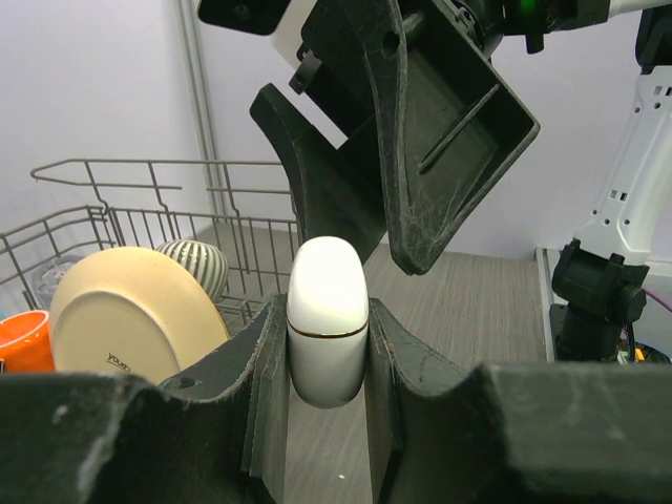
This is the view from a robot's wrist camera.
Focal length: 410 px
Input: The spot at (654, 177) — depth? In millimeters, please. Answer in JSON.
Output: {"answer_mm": 403}
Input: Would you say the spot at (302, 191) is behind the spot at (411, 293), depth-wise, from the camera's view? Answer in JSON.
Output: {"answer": false}
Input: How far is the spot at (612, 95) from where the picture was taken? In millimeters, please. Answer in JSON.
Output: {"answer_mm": 645}
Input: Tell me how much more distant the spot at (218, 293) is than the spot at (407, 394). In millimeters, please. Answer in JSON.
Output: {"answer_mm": 490}
